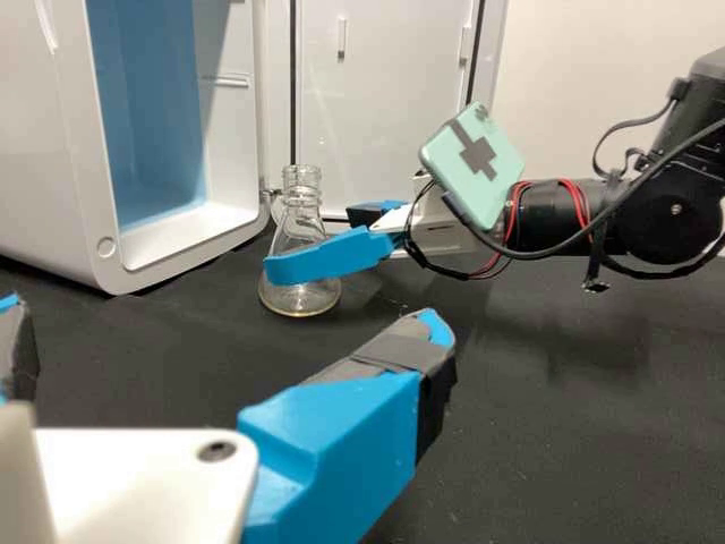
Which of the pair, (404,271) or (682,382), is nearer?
(682,382)

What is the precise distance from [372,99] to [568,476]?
45.2 centimetres

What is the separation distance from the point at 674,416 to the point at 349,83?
0.460 metres

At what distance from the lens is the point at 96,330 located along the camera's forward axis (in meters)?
0.422

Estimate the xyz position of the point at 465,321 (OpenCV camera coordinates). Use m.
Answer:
(0.100, 0.045, 0.479)

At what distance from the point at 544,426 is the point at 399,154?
38.2 cm

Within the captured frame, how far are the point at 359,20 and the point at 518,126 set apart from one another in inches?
11.46

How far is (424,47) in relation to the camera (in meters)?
0.576

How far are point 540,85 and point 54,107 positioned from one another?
1.941ft

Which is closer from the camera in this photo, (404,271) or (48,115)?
(48,115)

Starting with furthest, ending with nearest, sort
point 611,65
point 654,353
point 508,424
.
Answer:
point 611,65 → point 654,353 → point 508,424

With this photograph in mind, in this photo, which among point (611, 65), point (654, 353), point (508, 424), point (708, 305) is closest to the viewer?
point (508, 424)

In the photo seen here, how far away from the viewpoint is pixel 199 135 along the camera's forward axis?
2.102 feet

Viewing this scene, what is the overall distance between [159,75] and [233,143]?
132 mm

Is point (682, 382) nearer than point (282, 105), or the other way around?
point (682, 382)

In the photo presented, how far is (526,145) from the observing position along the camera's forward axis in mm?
741

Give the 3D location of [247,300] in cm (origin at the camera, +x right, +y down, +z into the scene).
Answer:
(-10.8, 2.6, 48.7)

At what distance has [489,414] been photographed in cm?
35.6

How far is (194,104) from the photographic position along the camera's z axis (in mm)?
630

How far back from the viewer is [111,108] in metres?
0.674

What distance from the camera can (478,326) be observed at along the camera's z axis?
1.548 feet

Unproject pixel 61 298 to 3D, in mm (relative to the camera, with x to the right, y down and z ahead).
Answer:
(-270, 22, 465)

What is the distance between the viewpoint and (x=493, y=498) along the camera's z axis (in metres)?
0.289
